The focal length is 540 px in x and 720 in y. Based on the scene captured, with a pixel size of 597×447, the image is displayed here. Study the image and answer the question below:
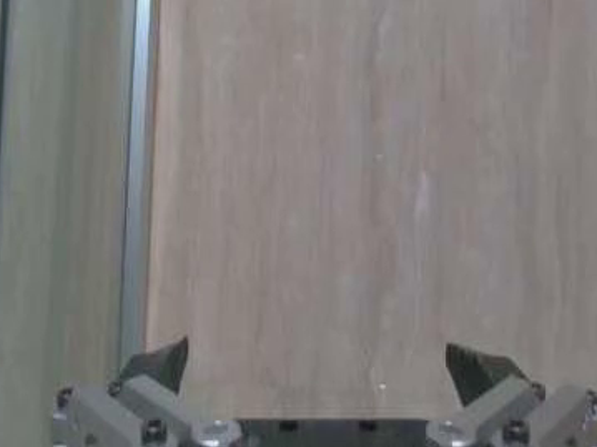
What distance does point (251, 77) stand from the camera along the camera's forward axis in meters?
0.869

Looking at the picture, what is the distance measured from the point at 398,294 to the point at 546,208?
0.258 metres

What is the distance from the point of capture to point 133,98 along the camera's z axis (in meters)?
0.811

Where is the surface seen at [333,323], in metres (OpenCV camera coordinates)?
(0.056, 0.117, 0.843)

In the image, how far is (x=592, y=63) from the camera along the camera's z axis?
0.861 metres

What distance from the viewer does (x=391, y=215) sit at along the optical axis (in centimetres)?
85.1

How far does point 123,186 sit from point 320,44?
354 millimetres

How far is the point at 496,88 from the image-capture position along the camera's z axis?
86.0 centimetres

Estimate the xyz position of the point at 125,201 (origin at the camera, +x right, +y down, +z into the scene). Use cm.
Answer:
(-26.0, -2.4, 81.0)

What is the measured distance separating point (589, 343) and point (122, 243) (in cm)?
72.8

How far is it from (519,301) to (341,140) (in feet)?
1.105

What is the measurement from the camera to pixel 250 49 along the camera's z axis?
2.860 ft

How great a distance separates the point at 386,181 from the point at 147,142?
14.91 inches

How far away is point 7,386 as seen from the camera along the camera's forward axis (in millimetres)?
500

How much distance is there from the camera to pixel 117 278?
80.8cm

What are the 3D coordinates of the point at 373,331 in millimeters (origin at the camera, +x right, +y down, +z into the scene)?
(118, 127, 841)

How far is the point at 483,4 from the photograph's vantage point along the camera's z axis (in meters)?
0.871

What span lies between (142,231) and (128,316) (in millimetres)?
98
